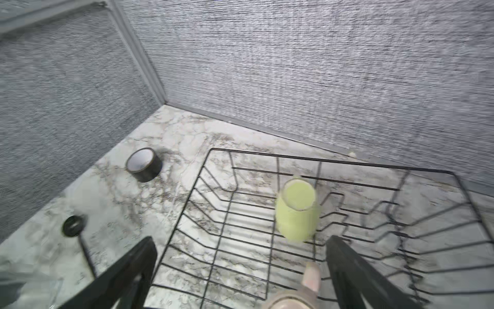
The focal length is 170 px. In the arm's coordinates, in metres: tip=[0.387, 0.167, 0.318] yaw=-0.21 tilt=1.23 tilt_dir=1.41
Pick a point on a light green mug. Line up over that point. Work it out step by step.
Light green mug: pixel (297, 208)
Where the gripper would land: (260, 300)
Gap right in the image ≈ 0.073 m
Gap up in the image ≈ 0.094 m
Image right, in the arm's axes = (cos(yaw), sin(yaw)) = (cos(-0.21), sin(-0.21)) = (0.978, -0.208)
Image up, in the arm's axes = (-sin(yaw), cos(yaw)) = (0.208, 0.978)
Move = gap right · image right + gap up · image up = 0.073 · (0.978, -0.208) + 0.094 · (0.208, 0.978) = (0.091, 0.077) m
New position = tip + move = (0.387, 0.167) + (0.091, 0.077) = (0.478, 0.244) m
Length of the move = √(0.091² + 0.077²) = 0.119 m
Lined up already (within 0.02 m)? 0.119 ≥ 0.02, so no
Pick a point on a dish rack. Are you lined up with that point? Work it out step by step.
Dish rack: pixel (407, 219)
Where the gripper would land: (260, 300)
Gap right in the image ≈ 0.311 m
Gap up in the image ≈ 0.113 m
Image right, in the arm's axes = (cos(yaw), sin(yaw)) = (cos(-0.21), sin(-0.21)) = (0.978, -0.208)
Image up, in the arm's axes = (-sin(yaw), cos(yaw)) = (0.208, 0.978)
Move = gap right · image right + gap up · image up = 0.311 · (0.978, -0.208) + 0.113 · (0.208, 0.978) = (0.328, 0.046) m
New position = tip + move = (0.387, 0.167) + (0.328, 0.046) = (0.715, 0.213) m
Length of the move = √(0.328² + 0.046²) = 0.331 m
Lined up (within 0.02 m)? 0.331 ≥ 0.02, so no
